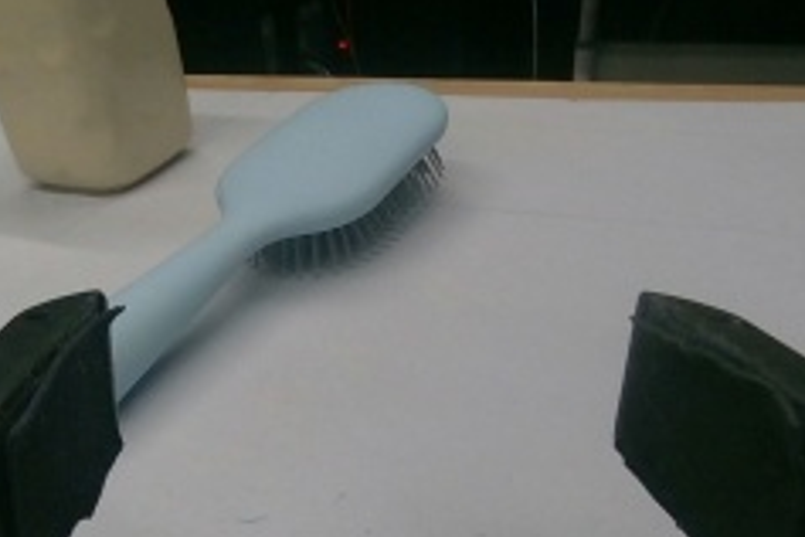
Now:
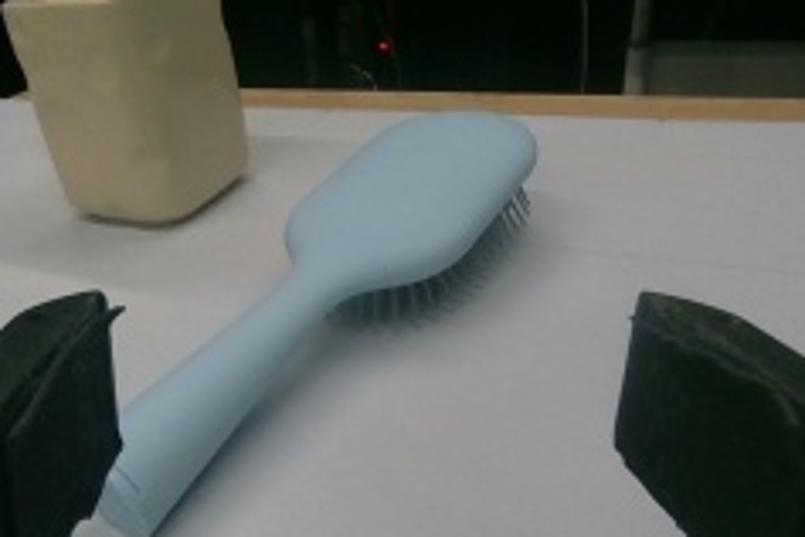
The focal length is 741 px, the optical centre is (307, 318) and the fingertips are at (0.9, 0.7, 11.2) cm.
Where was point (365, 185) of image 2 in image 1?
[289, 145]
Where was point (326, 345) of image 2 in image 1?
[251, 289]
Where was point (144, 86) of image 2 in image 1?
[90, 59]
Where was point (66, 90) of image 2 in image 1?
[15, 61]
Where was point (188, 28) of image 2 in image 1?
[131, 6]
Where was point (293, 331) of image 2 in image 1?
[216, 272]
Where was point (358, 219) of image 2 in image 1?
[280, 173]
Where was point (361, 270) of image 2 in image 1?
[282, 218]
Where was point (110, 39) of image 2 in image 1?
[56, 13]
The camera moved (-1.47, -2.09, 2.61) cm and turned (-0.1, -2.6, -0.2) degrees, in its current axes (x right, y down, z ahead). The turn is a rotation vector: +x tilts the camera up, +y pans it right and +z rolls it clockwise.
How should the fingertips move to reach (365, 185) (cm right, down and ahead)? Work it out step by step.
In image 1: (289, 145)
Lens distortion: small
Corrected for the turn = (289, 145) rotated by (0.1, 2.6, 0.2) degrees = (323, 144)
Parallax in x = 323 - 365 = -42 px
Pixels from centre = 323 - 307 = 16 px
Depth = (focal length * move right - pixels from centre * move ahead) / parallax = (741 * (-1.47) - 16 * 2.61) / (-42) = (-1089.27 - 41.76) / (-42) = -1131.03 / (-42) = 26.9 cm
Right of the camera = (x - centre x) * depth / focal length = (365 - 307) * 26.9 / 741 = 2.1 cm
Down from the camera = (y - centre y) * depth / focal length = (185 - 318) * 26.9 / 741 = -4.8 cm
From the fingertips = (right, down, depth) - fingertips = (2.1, -4.8, 26.9) - (0.9, 0.7, 11.2) = (1.2, -5.5, 15.7) cm
Between the fingers? no
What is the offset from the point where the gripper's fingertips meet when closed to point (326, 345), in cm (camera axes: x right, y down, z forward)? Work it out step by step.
In image 1: (251, 289)
Lens distortion: small
Corrected for the turn = (251, 289) rotated by (0.1, 2.6, 0.2) degrees = (285, 288)
Parallax in y = 288 - 345 = -57 px
Pixels from centre = 288 - 318 = -30 px
Depth = (focal length * move down - pixels from centre * move ahead) / parallax = (741 * (-2.09) - (-30) * 2.61) / (-57) = (-1548.69 - (-78.3)) / (-57) = -1470.39 / (-57) = 25.8 cm
Right of the camera = (x - centre x) * depth / focal length = (326 - 307) * 25.8 / 741 = 0.7 cm
Down from the camera = (y - centre y) * depth / focal length = (345 - 318) * 25.8 / 741 = 0.9 cm
From the fingertips = (right, down, depth) - fingertips = (0.7, 0.9, 25.8) - (0.9, 0.7, 11.2) = (-0.2, 0.2, 14.6) cm
Between the fingers? no
